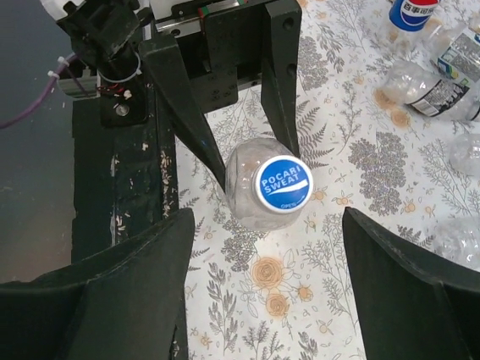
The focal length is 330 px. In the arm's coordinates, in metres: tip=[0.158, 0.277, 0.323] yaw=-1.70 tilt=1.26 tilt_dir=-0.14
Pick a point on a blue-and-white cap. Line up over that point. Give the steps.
Blue-and-white cap: at (284, 185)
Going straight down, the gripper lands at: (260, 275)
Gap right in the picture ≈ 0.008 m
Gap up in the picture ≈ 0.016 m
Picture right, in the arm's axes = (cos(yaw), sin(yaw)) = (cos(-1.70), sin(-1.70)) = (-0.129, -0.992)
Picture up, in the arm's axes = (-sin(yaw), cos(yaw)) = (0.992, -0.129)
Move = gap right · picture right + gap up · picture up = 0.008 · (-0.129, -0.992) + 0.016 · (0.992, -0.129) = (0.015, -0.010) m
Goal = tip + move = (0.158, 0.277) + (0.015, -0.010) = (0.173, 0.267) m
Length of the move = √(0.015² + (-0.010)²) = 0.018 m
Lined up before the move (within 0.02 m)? 0.018 < 0.02, so yes
